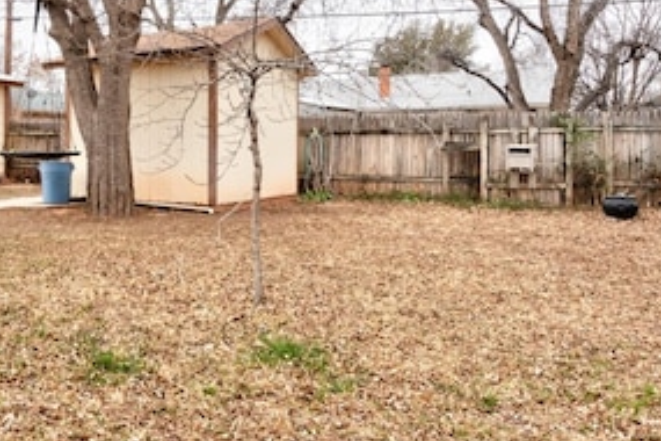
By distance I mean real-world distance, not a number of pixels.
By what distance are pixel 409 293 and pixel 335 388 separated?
217cm

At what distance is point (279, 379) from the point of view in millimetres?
3728

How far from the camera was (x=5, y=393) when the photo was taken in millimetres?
3176

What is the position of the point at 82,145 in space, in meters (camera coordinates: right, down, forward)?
(-4.36, -1.31, 10.49)

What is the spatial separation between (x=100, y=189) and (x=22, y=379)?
6.34m

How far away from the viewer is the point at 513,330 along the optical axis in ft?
16.1

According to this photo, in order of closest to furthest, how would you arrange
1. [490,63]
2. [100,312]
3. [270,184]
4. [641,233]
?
[100,312]
[641,233]
[270,184]
[490,63]

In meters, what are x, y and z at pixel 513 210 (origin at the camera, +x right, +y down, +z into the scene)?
(3.01, -0.24, 11.93)

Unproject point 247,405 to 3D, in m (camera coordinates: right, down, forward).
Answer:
(-0.46, 0.95, 3.38)

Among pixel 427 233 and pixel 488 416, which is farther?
pixel 427 233

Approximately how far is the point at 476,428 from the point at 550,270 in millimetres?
3927

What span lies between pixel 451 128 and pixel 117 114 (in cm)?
664

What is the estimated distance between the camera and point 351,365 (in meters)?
4.03

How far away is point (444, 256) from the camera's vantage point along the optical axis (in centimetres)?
744

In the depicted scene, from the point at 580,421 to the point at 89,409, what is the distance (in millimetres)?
2426

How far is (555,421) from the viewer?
11.6ft

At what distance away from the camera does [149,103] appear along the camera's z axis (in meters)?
10.3

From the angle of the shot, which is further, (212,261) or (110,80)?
(110,80)

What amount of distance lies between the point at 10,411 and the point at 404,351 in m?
2.42

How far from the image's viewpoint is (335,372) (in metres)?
3.91

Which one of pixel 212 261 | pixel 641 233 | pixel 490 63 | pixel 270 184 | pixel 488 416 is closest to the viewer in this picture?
pixel 488 416

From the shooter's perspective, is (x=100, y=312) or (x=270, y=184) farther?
(x=270, y=184)

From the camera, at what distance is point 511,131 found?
12.6 metres
